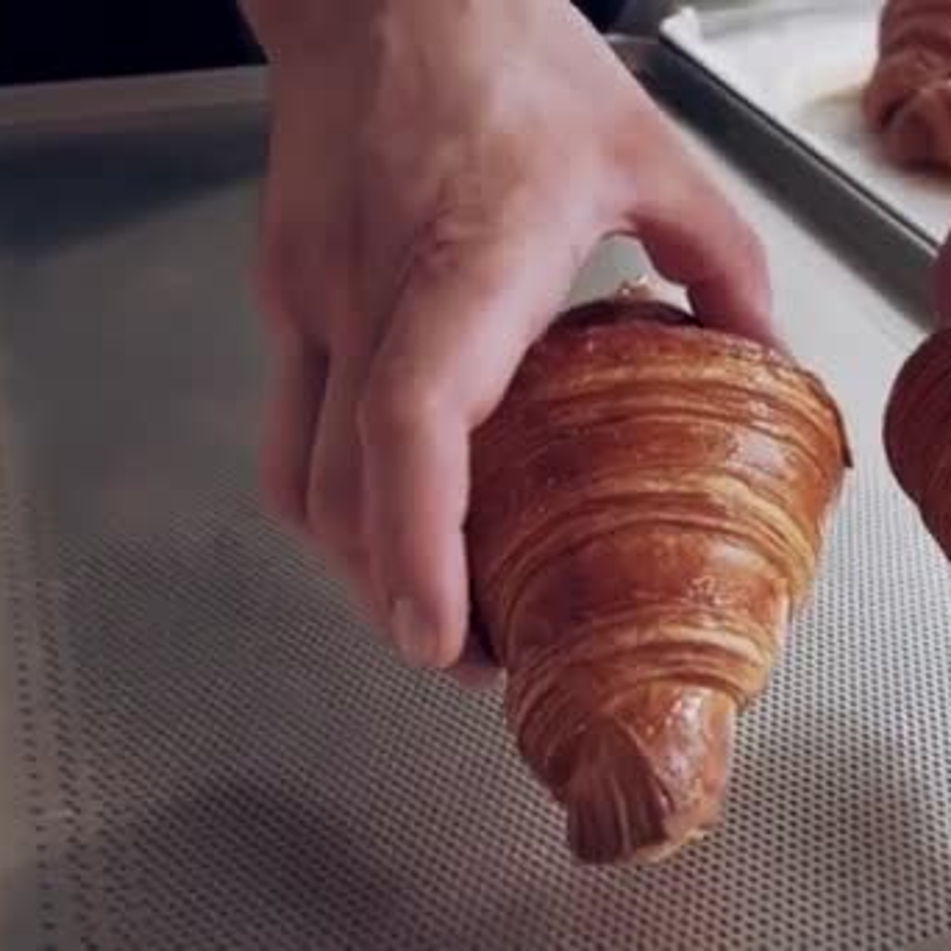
Q1. From where this photo was taken, how far away is the baked pastry at pixel 643,560? Answer in cm. Roughly is fine. Say it as you would aloud.
A1. fifty-nine centimetres

